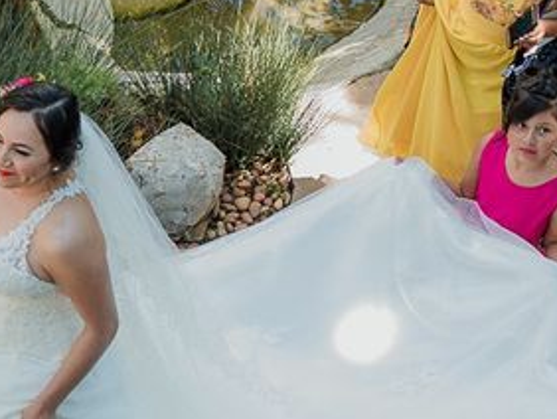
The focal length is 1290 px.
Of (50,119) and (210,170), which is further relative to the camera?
(210,170)

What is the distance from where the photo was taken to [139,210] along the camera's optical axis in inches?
137

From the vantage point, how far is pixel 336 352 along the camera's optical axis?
3.85 m

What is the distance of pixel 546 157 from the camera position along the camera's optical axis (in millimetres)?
4035

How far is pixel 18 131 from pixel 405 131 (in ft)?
7.28

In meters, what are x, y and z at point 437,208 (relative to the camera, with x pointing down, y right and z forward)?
(0.00, 0.50, 4.15)

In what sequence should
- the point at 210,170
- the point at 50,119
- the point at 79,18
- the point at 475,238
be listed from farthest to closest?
the point at 79,18 > the point at 210,170 > the point at 475,238 > the point at 50,119

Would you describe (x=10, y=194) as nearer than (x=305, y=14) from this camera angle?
Yes

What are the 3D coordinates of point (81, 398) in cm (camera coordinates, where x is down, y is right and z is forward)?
(50, -52, 335)

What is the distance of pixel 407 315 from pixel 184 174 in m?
1.33

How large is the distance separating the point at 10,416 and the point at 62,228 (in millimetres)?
573

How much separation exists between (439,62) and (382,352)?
1.35m

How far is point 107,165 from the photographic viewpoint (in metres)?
3.32

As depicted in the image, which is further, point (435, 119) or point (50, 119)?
point (435, 119)

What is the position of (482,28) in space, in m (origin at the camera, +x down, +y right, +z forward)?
(-0.64, 0.72, 4.66)

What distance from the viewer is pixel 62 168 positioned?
311 cm

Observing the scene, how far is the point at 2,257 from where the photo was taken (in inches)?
122

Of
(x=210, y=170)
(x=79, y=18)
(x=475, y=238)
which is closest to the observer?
(x=475, y=238)

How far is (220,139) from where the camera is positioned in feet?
17.7

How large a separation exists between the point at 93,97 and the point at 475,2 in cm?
152

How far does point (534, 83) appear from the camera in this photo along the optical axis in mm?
3921

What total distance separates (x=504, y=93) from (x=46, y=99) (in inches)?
76.5

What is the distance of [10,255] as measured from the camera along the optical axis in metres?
3.10
